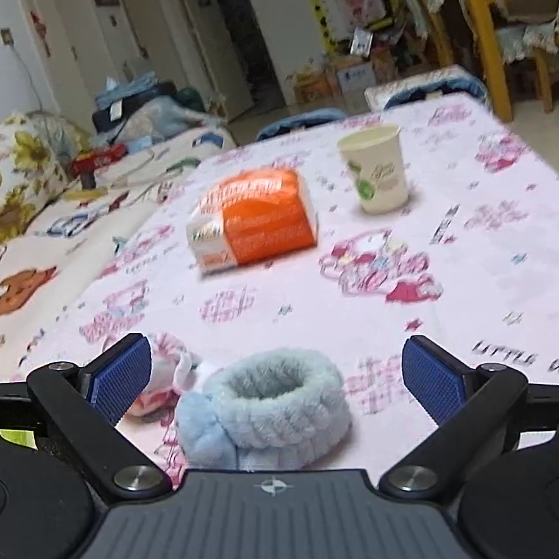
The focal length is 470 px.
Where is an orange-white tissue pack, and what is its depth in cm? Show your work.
Location: (260, 214)
Opposite edges: (187, 234), (310, 200)
Apparent span = √((310 − 187)² + (234 − 200)²) = 128 px
True span ≈ 10.8 cm
Depth = focal length × true span / apparent span = 470 × 10.8 / 128 = 39.7 cm
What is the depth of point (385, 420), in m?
0.21
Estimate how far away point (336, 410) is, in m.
0.19
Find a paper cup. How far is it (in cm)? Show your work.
Location: (372, 154)
Opposite edges: (365, 128), (392, 210)
Apparent span = √((392 − 365)² + (210 − 128)²) = 86 px
True span ≈ 7.8 cm
Depth = focal length × true span / apparent span = 470 × 7.8 / 86 = 42.6 cm
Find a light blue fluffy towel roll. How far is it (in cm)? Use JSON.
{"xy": [271, 411], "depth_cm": 18.0}
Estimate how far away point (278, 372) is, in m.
0.21
